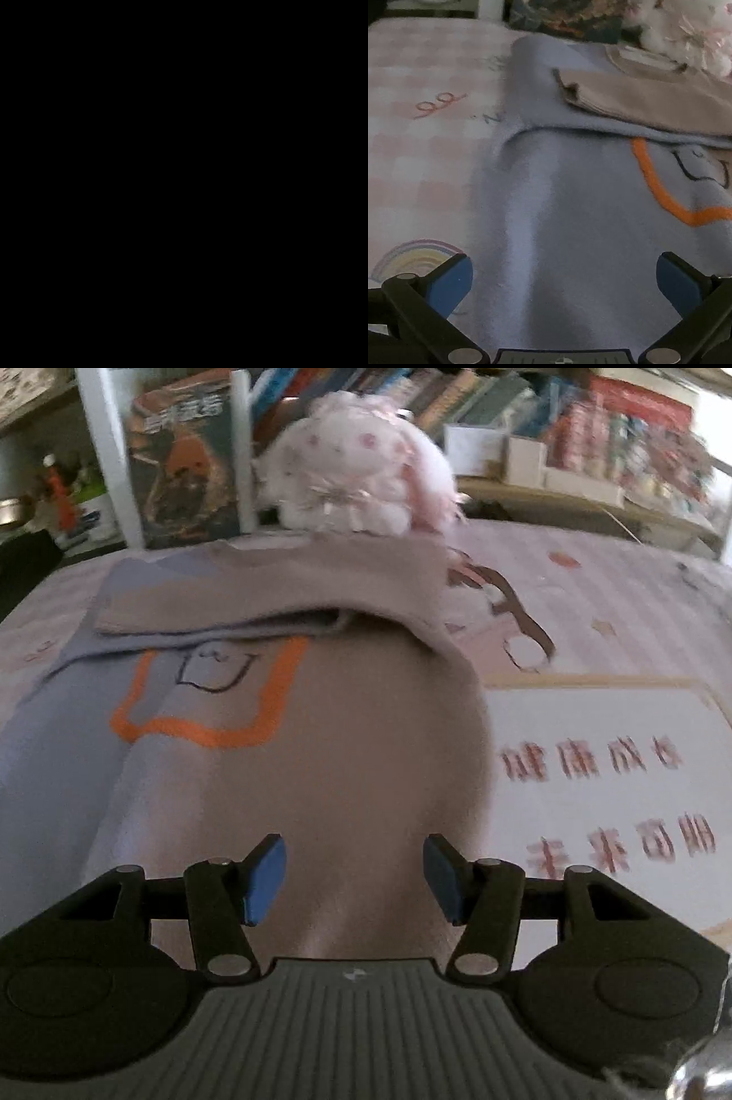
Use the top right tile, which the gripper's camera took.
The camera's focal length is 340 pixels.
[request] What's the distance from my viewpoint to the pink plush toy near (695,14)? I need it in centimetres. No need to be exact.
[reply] Looks like 42 centimetres.
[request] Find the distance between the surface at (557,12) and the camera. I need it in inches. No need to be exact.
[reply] 18 inches or so.
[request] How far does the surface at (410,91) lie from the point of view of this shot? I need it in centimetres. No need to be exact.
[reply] The surface at (410,91) sits about 32 centimetres away.
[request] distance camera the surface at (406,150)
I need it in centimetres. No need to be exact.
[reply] It's roughly 26 centimetres from the lens.
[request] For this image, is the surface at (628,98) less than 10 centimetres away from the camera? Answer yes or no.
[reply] no
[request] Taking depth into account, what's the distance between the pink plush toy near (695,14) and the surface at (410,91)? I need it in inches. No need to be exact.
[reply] approx 16 inches
